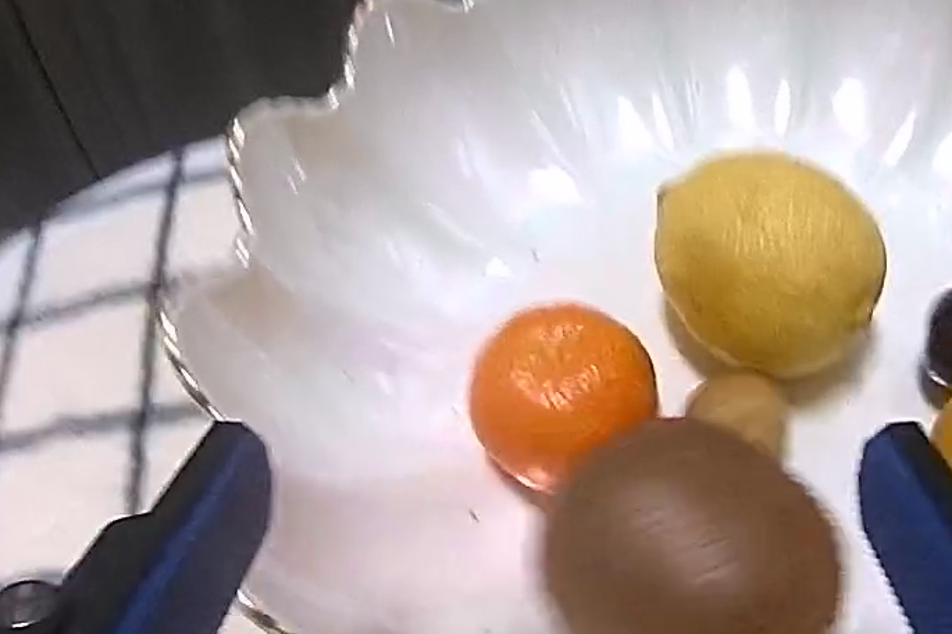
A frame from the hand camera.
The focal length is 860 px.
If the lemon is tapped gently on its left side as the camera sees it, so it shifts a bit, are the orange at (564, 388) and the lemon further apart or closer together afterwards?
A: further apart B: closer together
A
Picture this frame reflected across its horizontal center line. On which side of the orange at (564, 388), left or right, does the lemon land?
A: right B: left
A
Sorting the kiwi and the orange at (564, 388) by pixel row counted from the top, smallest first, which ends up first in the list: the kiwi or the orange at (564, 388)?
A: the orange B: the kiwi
A
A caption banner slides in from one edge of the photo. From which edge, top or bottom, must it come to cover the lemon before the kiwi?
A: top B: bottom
A
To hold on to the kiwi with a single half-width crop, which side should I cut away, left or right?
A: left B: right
A
